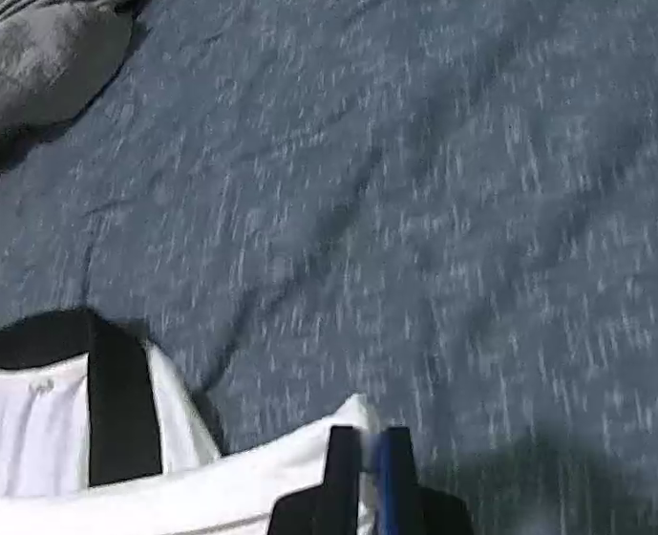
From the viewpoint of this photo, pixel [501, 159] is 0.262 metres away.
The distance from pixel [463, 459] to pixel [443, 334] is 0.053 metres.
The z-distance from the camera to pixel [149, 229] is 0.367 metres.
